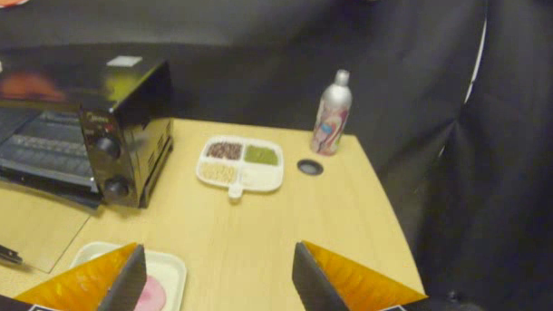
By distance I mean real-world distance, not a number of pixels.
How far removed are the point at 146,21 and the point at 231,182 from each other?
0.475 metres

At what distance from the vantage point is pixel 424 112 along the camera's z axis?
78.2cm

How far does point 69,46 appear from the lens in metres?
0.558

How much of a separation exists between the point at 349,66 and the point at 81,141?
0.641 m

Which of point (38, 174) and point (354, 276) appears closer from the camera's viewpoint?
point (354, 276)

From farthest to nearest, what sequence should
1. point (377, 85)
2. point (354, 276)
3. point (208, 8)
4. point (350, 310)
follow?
point (377, 85)
point (208, 8)
point (354, 276)
point (350, 310)

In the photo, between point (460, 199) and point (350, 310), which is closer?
point (350, 310)

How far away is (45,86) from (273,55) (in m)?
0.504

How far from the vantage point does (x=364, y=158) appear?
669 millimetres

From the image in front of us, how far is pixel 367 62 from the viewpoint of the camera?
27.02 inches

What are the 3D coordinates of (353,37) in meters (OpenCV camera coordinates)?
(0.201, -0.318, 0.647)

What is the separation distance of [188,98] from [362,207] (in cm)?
50.7

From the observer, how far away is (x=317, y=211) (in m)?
0.494

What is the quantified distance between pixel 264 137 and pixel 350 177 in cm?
23.1

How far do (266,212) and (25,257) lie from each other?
392 mm

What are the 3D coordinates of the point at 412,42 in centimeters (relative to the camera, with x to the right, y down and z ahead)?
(37.5, -32.1, 65.7)

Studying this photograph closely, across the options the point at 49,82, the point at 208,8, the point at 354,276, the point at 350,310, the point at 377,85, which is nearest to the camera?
the point at 350,310

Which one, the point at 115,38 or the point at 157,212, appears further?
the point at 115,38

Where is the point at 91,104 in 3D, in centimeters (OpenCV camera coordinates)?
(-22.7, -7.0, 30.2)

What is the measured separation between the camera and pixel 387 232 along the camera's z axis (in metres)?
0.467

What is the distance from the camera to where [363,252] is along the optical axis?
16.65 inches

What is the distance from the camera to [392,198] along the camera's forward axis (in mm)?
977

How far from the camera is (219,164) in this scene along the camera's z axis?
1.798ft
